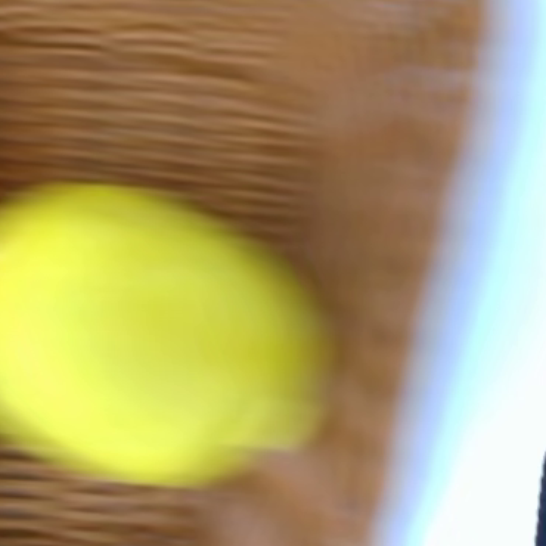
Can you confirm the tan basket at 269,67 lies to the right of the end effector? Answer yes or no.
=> Yes
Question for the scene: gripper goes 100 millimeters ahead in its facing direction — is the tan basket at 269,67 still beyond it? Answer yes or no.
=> Yes
